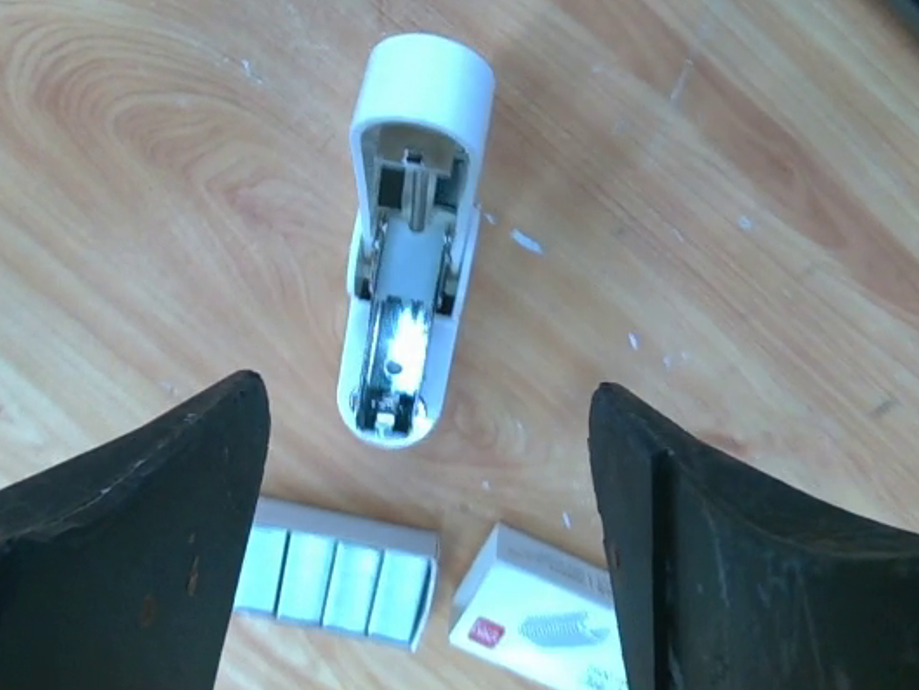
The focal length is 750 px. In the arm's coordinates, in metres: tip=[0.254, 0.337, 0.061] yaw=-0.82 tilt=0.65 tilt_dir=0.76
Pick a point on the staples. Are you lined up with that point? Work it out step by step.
Staples: pixel (344, 572)
Going straight down, the gripper lands at: (433, 348)
Gap right in the picture ≈ -0.025 m
Gap up in the picture ≈ -0.063 m
Picture right, in the arm's axes = (cos(yaw), sin(yaw)) = (cos(-0.82), sin(-0.82)) = (0.682, -0.731)
Picture up, in the arm's axes = (-sin(yaw), cos(yaw)) = (0.731, 0.682)
Move = gap right × picture right + gap up × picture up = -0.025 × (0.682, -0.731) + (-0.063) × (0.731, 0.682) = (-0.063, -0.025) m
New position = tip + move = (0.254, 0.337) + (-0.063, -0.025) = (0.191, 0.312) m
Distance to move = √((-0.063)² + (-0.025)²) = 0.068 m
Lined up (within 0.02 m)? 0.068 ≥ 0.02, so no
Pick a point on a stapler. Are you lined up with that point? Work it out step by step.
Stapler: pixel (414, 265)
Going straight down, the gripper lands at: (433, 348)
Gap right in the picture ≈ -0.004 m
Gap up in the picture ≈ 0.021 m
Picture right, in the arm's axes = (cos(yaw), sin(yaw)) = (cos(-0.82), sin(-0.82)) = (0.682, -0.731)
Picture up, in the arm's axes = (-sin(yaw), cos(yaw)) = (0.731, 0.682)
Move = gap right × picture right + gap up × picture up = -0.004 × (0.682, -0.731) + 0.021 × (0.731, 0.682) = (0.013, 0.017) m
New position = tip + move = (0.254, 0.337) + (0.013, 0.017) = (0.267, 0.354) m
Distance to move = √(0.013² + 0.017²) = 0.021 m
Lined up (within 0.02 m)? 0.021 ≥ 0.02, so no
